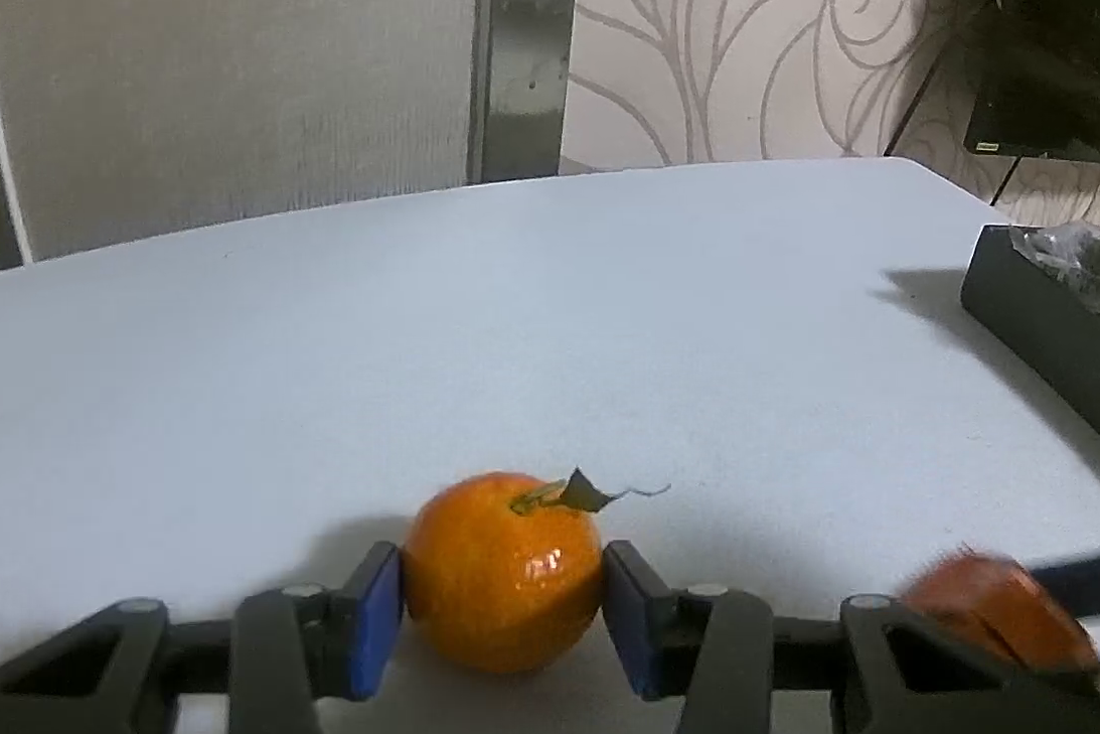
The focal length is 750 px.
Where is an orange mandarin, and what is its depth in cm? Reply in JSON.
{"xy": [502, 585], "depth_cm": 13.3}
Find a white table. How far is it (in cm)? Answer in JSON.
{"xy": [386, 323], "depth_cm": 27.3}
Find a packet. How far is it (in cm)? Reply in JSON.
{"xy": [990, 615], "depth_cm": 13.8}
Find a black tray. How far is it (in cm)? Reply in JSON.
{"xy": [1091, 374], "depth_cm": 24.8}
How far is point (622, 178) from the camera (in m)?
0.405
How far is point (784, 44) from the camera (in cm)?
55.1
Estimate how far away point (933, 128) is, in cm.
67.5
